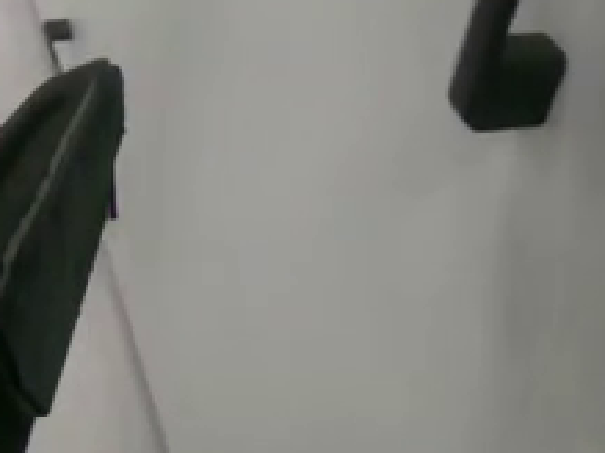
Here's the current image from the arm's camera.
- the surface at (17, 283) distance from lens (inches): 4
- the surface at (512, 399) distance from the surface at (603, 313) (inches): 2
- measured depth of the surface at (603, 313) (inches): 8
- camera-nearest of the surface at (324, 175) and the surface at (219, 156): surface at (324, 175)
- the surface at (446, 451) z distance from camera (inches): 11
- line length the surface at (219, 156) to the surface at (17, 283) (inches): 14
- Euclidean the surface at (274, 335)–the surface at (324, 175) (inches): 4
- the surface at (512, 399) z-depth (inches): 10
